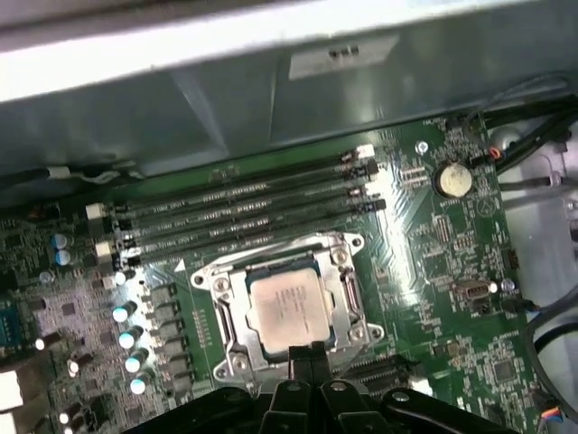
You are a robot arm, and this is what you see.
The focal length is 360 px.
Estimate depth: point column 387, row 336. Tell me briefly. Answer: 21.5 centimeters, roughly.
How much is the distance from point column 23, row 338 to point column 387, row 336? Tell me briefly. Answer: 20.8 centimeters or so.
is the camera less than 10 centimeters away from point column 489, row 147
Reply YES or NO. Answer: NO.
How much deeper does point column 103, row 363 sit in the image than point column 532, row 54? Tell me briefly. Answer: by 5.8 centimeters
